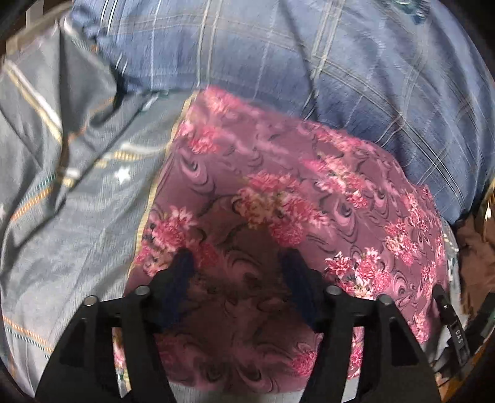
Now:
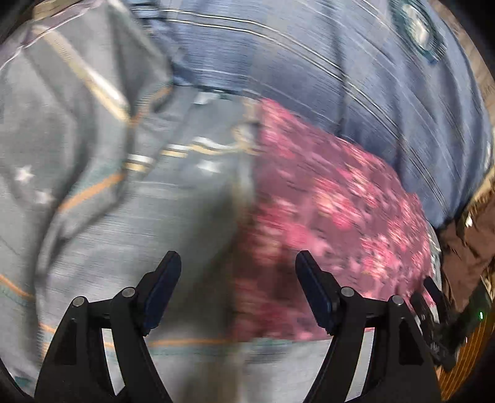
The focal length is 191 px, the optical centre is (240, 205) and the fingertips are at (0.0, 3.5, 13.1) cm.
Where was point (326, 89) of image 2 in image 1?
[285, 67]
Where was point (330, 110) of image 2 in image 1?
[298, 92]
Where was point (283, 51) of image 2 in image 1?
[221, 34]
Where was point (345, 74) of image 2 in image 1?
[304, 43]
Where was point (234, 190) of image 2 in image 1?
[142, 198]
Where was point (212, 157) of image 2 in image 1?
[131, 163]
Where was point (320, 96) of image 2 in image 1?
[280, 76]
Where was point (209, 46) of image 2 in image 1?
[147, 49]
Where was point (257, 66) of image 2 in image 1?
[198, 57]
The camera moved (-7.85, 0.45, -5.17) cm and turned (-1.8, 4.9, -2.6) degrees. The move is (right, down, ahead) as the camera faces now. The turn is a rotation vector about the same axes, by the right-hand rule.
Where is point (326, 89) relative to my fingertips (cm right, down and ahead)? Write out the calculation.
In image 1: (285, 67)
Lens distortion: too large to triangulate
Depth by eye ≈ 21.7 cm
Right of the camera ≈ 12.5 cm
Down from the camera ≈ -16.6 cm
From the fingertips = (right, down, depth) − fingertips = (12.5, -16.6, 21.7) − (0.0, 3.5, 13.1) = (12.5, -20.1, 8.6) cm
Is that point where the fingertips would close? no
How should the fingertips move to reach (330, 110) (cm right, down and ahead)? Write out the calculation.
In image 1: (298, 92)
Lens distortion: too large to triangulate
Depth by eye ≈ 24.8 cm
Right of the camera ≈ 14.2 cm
Down from the camera ≈ -14.7 cm
From the fingertips = (right, down, depth) − fingertips = (14.2, -14.7, 24.8) − (0.0, 3.5, 13.1) = (14.2, -18.2, 11.7) cm
Is that point where the fingertips would close? no
